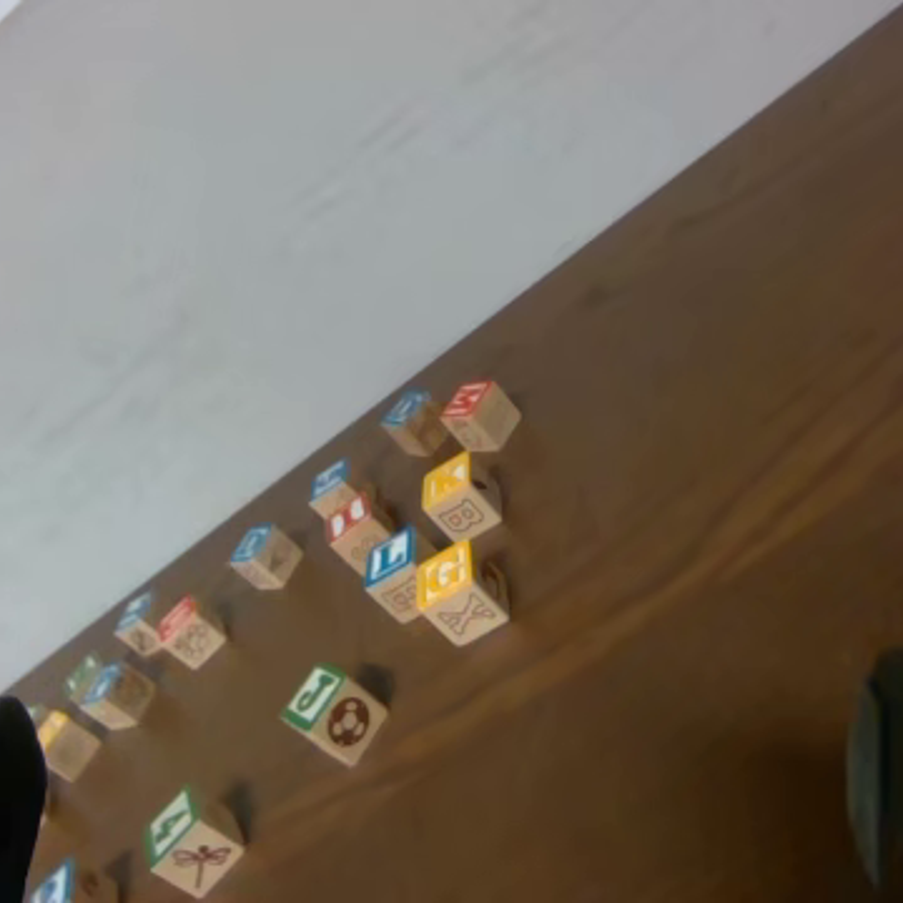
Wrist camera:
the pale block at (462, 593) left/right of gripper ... Right.
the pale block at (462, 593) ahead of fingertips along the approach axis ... 0.224 m.
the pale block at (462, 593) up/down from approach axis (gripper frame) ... 0.133 m down.
